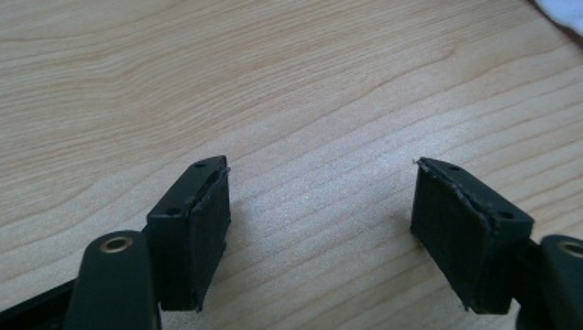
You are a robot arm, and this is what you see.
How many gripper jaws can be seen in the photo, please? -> Two jaws.
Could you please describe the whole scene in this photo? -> The photo looks down at a light wood-grain surface, with a black gripper's open jaws reaching in from the lower left and lower right. A small part of something white with a dark edge shows in the top right corner. The rest of the surface in view is bare.
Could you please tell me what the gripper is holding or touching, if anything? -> The gripper doesn't appear to be holding anything.
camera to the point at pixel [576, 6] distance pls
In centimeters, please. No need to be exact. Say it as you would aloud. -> sixteen centimetres
